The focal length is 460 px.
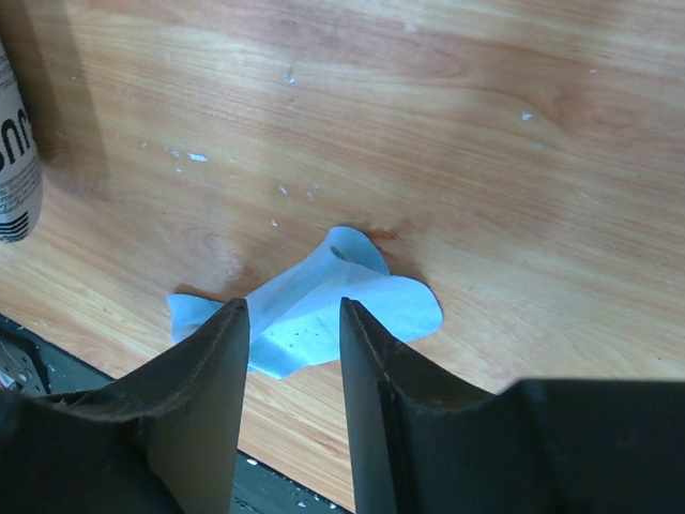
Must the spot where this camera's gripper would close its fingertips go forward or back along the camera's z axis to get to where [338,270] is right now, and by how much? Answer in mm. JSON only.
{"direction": "forward", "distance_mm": 23}

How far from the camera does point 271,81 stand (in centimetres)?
14.4

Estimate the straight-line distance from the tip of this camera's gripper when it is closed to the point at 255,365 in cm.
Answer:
8.4

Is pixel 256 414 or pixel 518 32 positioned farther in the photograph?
pixel 256 414

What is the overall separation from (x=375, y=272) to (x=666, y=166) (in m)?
0.087

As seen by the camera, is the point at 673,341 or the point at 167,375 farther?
the point at 673,341

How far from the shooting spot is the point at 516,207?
138mm

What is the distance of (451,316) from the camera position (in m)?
0.169

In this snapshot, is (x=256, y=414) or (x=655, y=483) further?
(x=256, y=414)

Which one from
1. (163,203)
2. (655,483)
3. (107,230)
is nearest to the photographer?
(655,483)

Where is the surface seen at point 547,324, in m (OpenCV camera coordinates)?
(0.066, 0.022, 0.156)

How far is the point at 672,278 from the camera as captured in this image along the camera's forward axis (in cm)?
13.3

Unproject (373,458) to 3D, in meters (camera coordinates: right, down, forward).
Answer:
(0.006, 0.038, 0.087)

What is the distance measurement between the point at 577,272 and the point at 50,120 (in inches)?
8.63

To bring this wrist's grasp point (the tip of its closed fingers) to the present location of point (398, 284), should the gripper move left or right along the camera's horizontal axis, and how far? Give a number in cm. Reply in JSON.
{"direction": "right", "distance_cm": 4.1}

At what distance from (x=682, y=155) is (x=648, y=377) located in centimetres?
7.3

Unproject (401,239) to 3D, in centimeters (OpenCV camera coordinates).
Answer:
(2.0, -0.6, 15.9)

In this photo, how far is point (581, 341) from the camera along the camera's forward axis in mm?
154

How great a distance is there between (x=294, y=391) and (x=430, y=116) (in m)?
0.159

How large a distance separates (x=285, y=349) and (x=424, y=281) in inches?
3.19

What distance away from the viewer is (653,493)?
32 millimetres

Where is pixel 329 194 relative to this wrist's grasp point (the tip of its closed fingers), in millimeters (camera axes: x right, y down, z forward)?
(17, -39, 12)

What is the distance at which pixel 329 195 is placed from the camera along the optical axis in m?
0.160

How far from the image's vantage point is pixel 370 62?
0.425ft

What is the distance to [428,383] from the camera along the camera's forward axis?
0.264ft

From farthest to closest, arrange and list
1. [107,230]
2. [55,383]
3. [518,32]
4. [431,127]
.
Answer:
1. [55,383]
2. [107,230]
3. [431,127]
4. [518,32]

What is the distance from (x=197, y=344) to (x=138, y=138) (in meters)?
0.118
